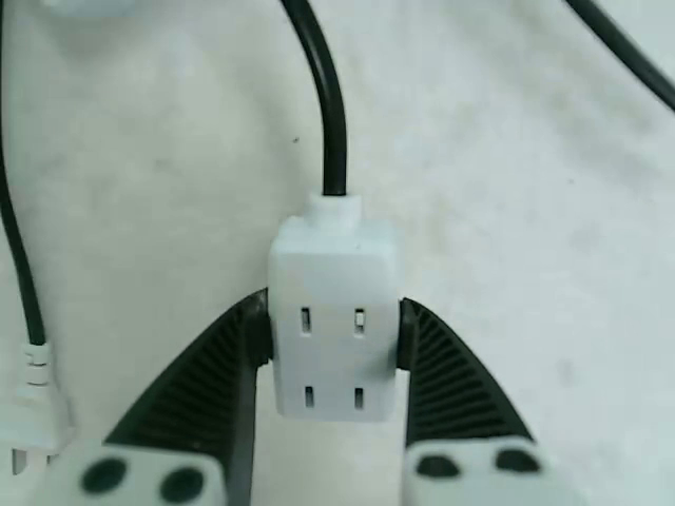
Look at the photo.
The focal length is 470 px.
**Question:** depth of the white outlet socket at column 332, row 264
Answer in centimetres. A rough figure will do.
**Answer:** Close to 11 centimetres.

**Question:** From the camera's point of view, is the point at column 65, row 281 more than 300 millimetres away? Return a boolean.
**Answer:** false

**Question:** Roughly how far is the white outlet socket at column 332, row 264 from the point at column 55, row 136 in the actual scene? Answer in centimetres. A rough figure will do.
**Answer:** About 8 centimetres.

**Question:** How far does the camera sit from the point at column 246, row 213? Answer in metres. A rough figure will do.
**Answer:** Looks like 0.13 metres.

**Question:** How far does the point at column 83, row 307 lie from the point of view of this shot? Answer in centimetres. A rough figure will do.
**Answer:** Around 15 centimetres.

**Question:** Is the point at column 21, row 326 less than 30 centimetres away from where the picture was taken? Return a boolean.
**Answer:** true

